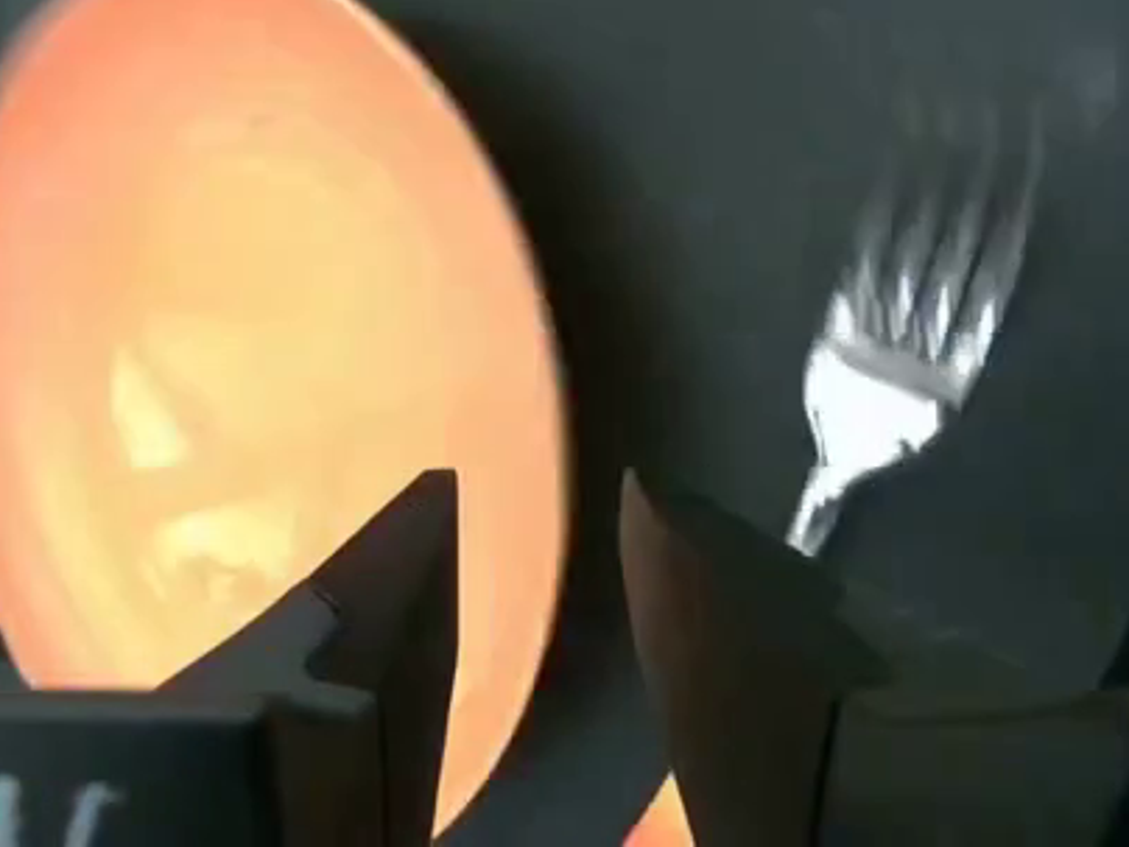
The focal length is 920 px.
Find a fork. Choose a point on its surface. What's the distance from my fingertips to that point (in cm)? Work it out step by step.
Where the fingertips would meet: pixel (535, 505), depth ~ 10.9 cm
Fork: pixel (912, 317), depth ~ 16.5 cm
Forward = object depth - fingertip depth = 16.5 - 10.9 = 5.6 cm
Right of the fingertips ~ 7.4 cm
Down from the fingertips ~ -2.4 cm
Straight-line distance = sqrt(forward**2 + right**2 + down**2) = sqrt(5.6**2 + 7.4**2 + (-2.4)**2) = 9.6 cm
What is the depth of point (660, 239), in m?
0.19
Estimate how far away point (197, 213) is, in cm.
26.7
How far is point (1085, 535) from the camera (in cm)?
15.3
